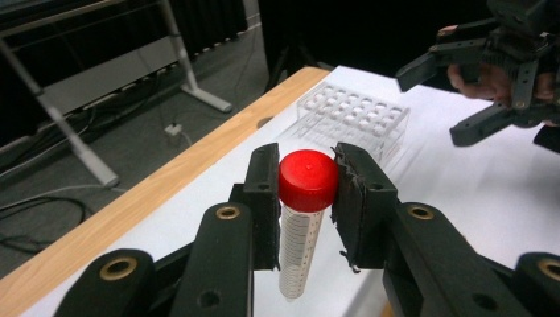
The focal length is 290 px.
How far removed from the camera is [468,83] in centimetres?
29.4

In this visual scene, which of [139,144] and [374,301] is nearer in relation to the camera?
[374,301]

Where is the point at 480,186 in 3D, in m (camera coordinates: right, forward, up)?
(0.275, 0.392, -0.038)

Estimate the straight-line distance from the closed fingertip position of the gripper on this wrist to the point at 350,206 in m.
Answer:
0.033

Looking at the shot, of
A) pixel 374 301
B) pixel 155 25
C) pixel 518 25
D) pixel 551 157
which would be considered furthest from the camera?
pixel 155 25

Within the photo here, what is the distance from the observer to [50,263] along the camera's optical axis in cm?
40.0

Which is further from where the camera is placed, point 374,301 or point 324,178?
point 374,301

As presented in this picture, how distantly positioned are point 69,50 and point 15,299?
5.662ft

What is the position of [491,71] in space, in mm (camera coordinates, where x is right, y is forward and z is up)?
(201, 270, 83)

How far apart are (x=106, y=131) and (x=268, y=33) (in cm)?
114.7

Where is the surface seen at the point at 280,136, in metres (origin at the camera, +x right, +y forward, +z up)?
(0.001, 0.520, 0.040)

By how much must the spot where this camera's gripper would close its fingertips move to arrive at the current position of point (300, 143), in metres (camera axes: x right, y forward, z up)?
(0.026, 0.386, 0.035)

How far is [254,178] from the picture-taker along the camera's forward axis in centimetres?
8.3

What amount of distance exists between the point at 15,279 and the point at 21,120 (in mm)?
1842

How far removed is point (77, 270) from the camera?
1.270 feet

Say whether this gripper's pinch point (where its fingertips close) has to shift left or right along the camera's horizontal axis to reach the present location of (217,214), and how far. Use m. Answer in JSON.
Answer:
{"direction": "left", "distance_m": 0.025}

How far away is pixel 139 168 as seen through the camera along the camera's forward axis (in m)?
1.476

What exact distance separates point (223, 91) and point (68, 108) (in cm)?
88.3

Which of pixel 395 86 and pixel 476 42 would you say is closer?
pixel 476 42

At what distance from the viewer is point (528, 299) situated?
0.180 ft

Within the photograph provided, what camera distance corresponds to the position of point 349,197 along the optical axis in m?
0.085

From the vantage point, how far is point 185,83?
79.45 inches

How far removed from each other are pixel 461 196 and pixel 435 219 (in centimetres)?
37.8

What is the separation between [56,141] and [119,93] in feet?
1.837

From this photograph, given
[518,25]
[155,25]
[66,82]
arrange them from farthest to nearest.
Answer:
[155,25]
[66,82]
[518,25]

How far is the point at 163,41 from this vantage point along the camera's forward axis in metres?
1.699

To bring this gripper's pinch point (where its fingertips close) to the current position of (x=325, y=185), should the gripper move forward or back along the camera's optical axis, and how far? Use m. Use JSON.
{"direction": "back", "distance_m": 0.020}
